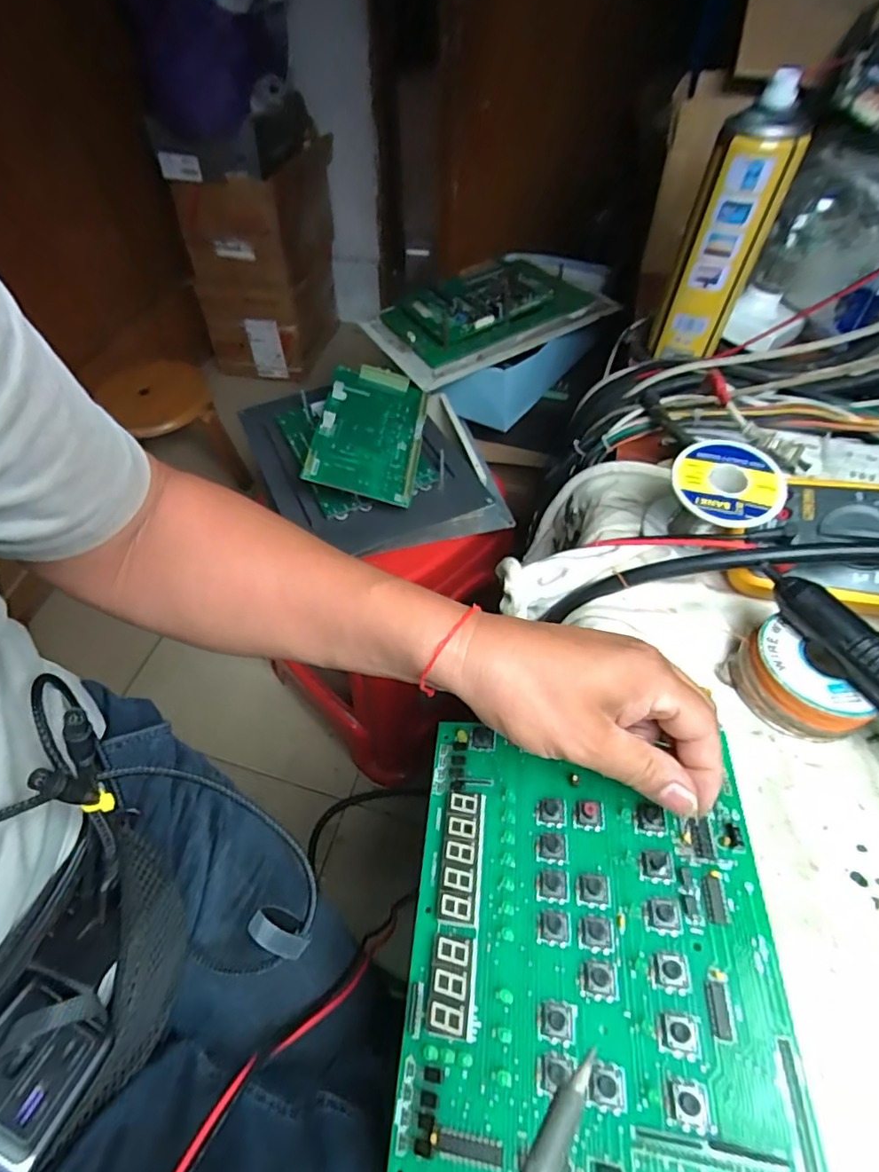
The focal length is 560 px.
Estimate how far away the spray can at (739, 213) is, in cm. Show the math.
Edge pixels: (793, 68), (663, 360)
Physical span ≈ 28.0 cm
Span in the image = √((793 − 663)² + (360 − 68)²) = 320 px
Depth = focal length × physical span / span in the image = 560 × 28.0 / 320 = 49.0 cm
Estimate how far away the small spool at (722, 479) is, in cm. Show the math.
Edge pixels: (671, 485), (787, 485)
Physical span ≈ 7.4 cm
Span in the image = 787 − 671 = 116 px
Depth = focal length × physical span / span in the image = 560 × 7.4 / 116 = 35.7 cm
